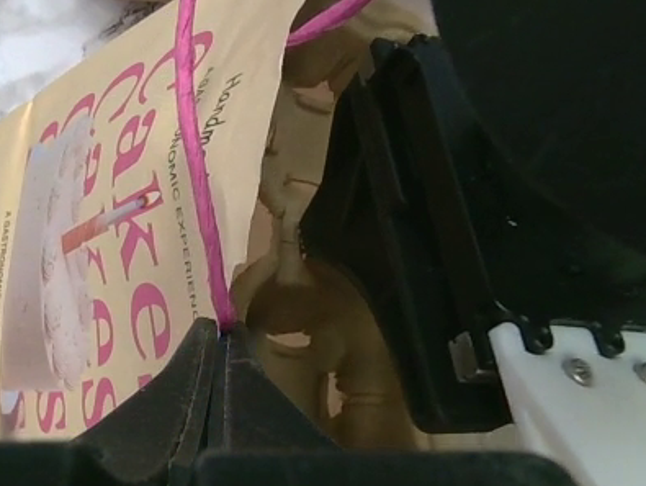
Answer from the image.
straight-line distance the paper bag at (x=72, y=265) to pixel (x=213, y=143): 96 mm
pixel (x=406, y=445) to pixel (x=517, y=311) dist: 148 mm
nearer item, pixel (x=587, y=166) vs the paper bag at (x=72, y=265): Pixel (x=587, y=166)
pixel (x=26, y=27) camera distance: 441 mm
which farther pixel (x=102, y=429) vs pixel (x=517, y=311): Pixel (x=517, y=311)
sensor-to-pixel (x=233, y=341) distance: 126 mm
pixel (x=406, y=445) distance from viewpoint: 260 mm
